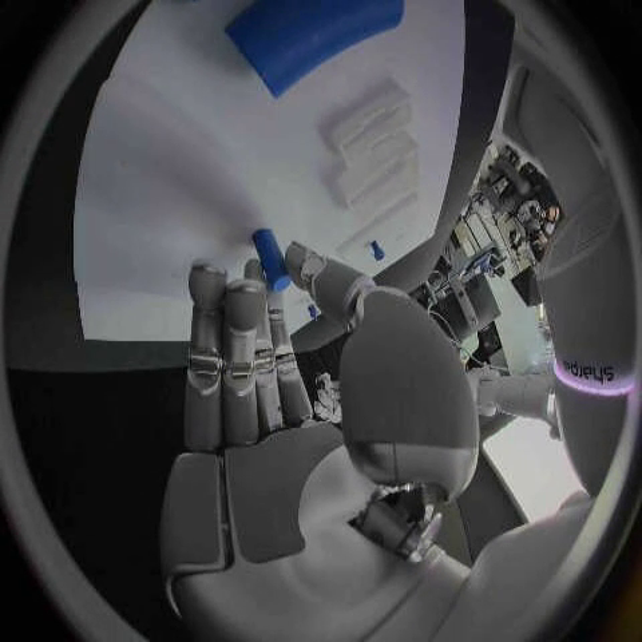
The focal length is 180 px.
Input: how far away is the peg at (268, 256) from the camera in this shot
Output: 11.6 centimeters
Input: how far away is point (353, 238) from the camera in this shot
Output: 19.7 centimeters
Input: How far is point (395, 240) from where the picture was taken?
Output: 23.8 centimeters
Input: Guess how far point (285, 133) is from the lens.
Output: 7.7 centimeters
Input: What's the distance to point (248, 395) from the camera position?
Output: 8.1 centimeters
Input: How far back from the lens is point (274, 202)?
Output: 11.4 centimeters
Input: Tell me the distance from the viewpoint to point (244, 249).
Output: 13.5 centimeters
